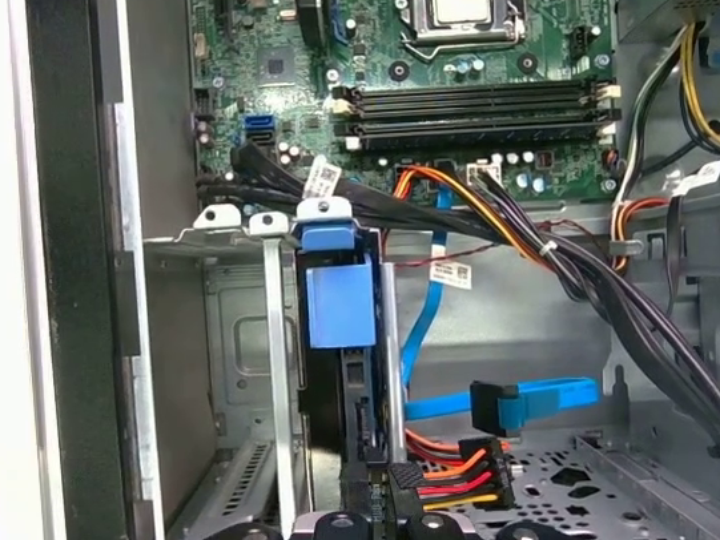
Roughly how far is the spot at pixel (252, 44) from the spot at (344, 405) in the actual scene? -> 9.1 inches
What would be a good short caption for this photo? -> Inside an open desktop computer case
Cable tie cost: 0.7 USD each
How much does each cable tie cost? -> 0.7 USD
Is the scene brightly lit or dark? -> Brightly lit
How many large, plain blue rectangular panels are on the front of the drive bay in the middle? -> One
Which is nearer to the camera, would you say: the spot at (344, 405) or the spot at pixel (198, 406)? -> the spot at (344, 405)
Is the spot at pixel (568, 436) further away from the camera than the spot at pixel (97, 512)? Return a boolean. -> true
